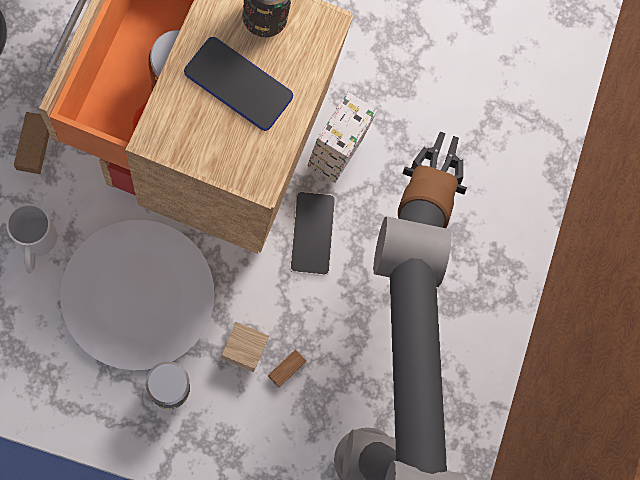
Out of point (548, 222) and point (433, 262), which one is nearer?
point (433, 262)

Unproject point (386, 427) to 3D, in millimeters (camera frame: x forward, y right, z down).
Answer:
(1783, 109, 308)

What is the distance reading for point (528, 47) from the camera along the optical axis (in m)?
1.952

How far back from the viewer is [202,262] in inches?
70.45

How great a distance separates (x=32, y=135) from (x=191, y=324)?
407 millimetres

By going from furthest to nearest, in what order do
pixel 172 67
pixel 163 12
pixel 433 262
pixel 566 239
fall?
pixel 566 239 → pixel 163 12 → pixel 172 67 → pixel 433 262

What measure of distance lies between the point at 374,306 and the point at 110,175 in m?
0.486

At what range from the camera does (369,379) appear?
179.7cm

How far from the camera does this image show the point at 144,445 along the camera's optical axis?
1.735m

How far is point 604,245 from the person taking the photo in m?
1.601

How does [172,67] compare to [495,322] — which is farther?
[495,322]

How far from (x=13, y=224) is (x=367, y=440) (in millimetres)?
657

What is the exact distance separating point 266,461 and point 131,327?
30.8 centimetres

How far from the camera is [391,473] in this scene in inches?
49.79

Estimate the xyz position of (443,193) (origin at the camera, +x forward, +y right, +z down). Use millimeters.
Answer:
(1459, 166, -63)

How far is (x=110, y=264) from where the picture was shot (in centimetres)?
178.4

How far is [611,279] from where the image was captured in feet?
4.973
